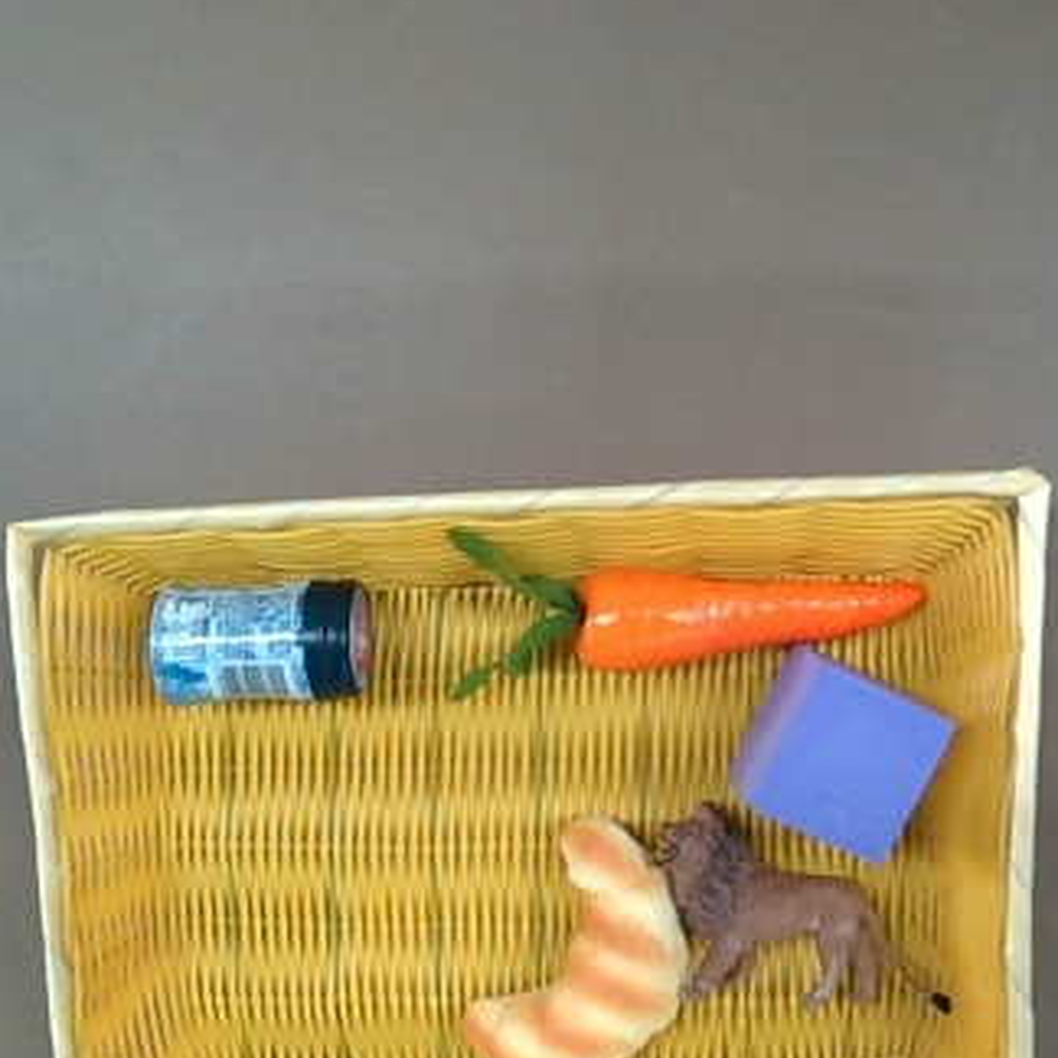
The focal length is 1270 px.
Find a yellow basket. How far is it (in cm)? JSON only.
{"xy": [285, 883], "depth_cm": 54.6}
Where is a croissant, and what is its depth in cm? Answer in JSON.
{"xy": [592, 1020], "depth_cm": 51.8}
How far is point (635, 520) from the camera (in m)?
0.47
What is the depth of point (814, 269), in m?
0.52
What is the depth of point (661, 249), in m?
0.52
